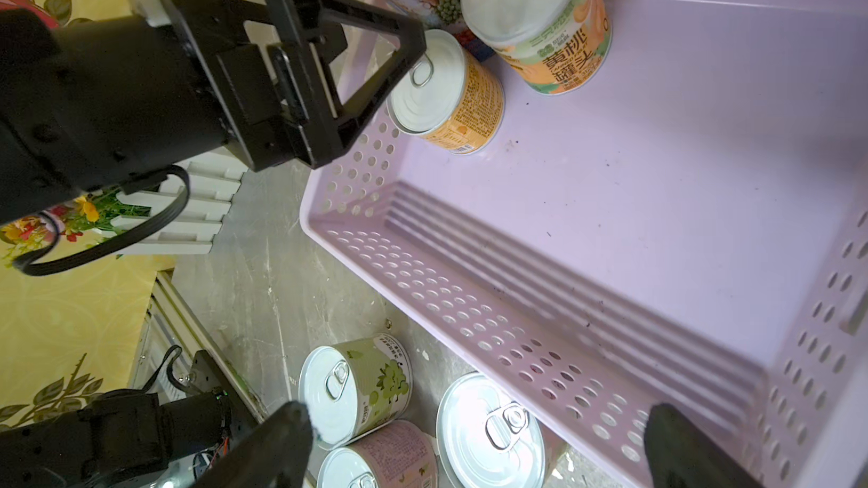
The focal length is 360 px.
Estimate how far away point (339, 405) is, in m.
0.288
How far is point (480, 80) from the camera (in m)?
0.272
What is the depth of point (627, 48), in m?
0.257
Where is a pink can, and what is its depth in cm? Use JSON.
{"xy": [376, 476], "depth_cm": 26.7}
